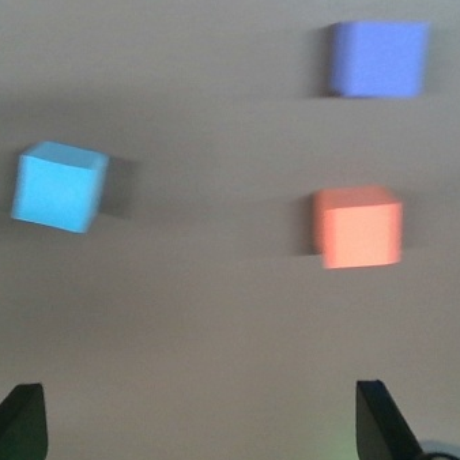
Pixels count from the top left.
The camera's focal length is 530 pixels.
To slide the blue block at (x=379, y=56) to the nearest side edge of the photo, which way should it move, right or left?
right
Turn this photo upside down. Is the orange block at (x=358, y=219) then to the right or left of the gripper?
left
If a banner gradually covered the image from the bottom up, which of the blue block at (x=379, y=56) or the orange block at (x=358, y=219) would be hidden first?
the orange block
